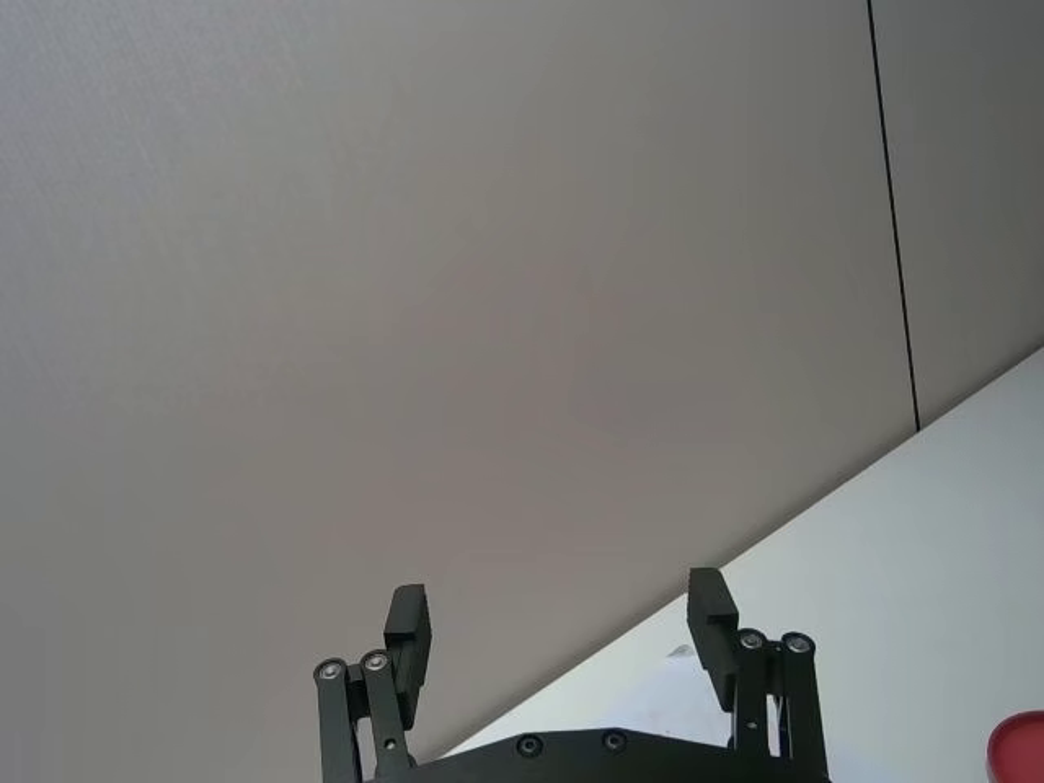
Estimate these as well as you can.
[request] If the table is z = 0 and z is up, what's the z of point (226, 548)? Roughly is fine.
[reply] 151 millimeters
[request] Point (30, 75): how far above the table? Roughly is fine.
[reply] 352 millimeters
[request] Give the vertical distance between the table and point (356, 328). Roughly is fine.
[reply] 227 millimeters
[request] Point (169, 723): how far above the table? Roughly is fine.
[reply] 88 millimeters
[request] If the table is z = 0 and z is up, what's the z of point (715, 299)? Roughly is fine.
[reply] 173 millimeters
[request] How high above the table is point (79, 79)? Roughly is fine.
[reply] 349 millimeters
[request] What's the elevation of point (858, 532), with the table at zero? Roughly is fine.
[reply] 0 millimeters
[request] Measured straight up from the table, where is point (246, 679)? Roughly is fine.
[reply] 88 millimeters
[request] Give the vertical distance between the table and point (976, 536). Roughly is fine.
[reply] 0 millimeters
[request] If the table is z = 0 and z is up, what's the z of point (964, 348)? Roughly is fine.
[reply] 45 millimeters
